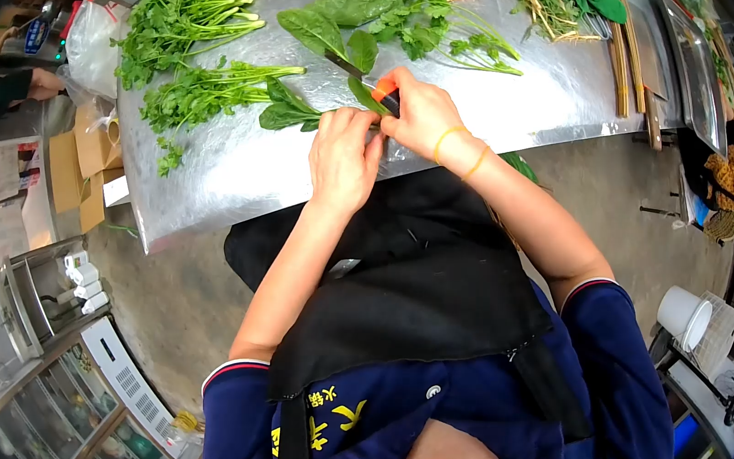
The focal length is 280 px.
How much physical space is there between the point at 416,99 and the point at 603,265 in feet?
0.852

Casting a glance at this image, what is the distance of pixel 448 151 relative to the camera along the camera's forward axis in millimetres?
254

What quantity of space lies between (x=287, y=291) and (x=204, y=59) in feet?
1.291

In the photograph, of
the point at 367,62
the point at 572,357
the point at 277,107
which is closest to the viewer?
the point at 572,357

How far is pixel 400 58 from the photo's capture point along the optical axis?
12.88 inches

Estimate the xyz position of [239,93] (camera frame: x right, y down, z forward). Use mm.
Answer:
(-172, -185, 320)

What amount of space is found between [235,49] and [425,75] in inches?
11.42

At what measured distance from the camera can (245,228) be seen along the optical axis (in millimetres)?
598

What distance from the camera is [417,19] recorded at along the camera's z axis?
0.310 meters

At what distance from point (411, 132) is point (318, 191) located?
0.390 ft

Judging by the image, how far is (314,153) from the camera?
305 millimetres

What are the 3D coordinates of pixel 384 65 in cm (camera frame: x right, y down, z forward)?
(2.3, -22.0, 33.0)

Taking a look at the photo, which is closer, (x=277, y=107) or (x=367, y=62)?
(x=367, y=62)

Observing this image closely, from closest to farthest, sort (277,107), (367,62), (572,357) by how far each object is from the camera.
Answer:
(572,357)
(367,62)
(277,107)

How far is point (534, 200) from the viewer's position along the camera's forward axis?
0.815ft

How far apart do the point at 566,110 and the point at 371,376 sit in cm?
43.2

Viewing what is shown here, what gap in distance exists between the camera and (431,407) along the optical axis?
0.141m

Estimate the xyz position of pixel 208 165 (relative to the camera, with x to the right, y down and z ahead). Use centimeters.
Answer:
(-24.1, -9.9, 37.2)

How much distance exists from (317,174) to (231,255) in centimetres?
39.7

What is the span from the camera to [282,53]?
33.3cm

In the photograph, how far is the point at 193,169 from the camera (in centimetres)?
37.4

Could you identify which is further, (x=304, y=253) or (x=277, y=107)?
(x=277, y=107)
